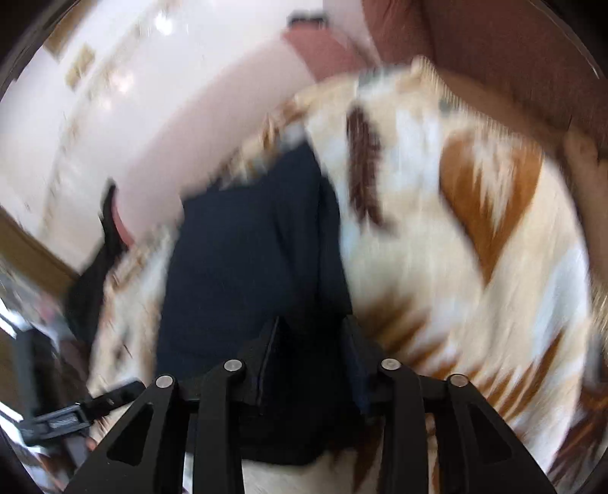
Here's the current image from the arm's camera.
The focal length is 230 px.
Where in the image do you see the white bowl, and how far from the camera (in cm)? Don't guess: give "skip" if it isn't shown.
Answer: skip
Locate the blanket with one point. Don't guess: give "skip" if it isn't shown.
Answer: 456,247
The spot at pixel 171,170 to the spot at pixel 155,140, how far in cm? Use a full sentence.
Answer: The real-world distance between the spot at pixel 171,170 and the spot at pixel 155,140 is approximately 9.5 centimeters.
